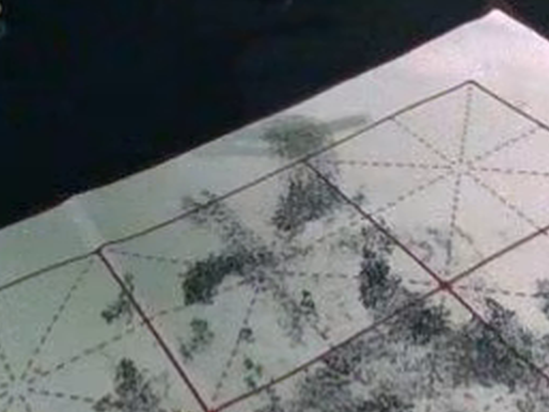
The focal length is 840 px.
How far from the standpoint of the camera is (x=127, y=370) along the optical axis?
11.80 inches

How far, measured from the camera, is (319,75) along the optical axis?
1.408ft

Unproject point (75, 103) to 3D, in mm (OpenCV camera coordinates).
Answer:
(-99, -51, 436)

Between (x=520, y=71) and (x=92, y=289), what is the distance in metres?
0.23

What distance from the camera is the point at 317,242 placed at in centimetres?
33.8

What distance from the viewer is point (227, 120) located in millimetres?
410

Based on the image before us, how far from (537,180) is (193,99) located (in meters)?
0.18

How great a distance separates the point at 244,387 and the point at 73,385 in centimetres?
6.1

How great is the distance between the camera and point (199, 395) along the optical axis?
11.30 inches

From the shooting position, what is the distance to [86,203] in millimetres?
373

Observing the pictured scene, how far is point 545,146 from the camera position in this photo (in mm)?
364

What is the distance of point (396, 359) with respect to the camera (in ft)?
0.94

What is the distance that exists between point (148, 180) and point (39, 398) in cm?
11.9

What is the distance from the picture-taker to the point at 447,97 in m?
0.40

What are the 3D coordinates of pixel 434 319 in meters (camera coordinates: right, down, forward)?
(0.058, 0.041, 0.299)

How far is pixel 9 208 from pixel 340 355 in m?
0.17

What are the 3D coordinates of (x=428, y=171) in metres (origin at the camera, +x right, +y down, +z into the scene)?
(0.067, -0.015, 0.361)
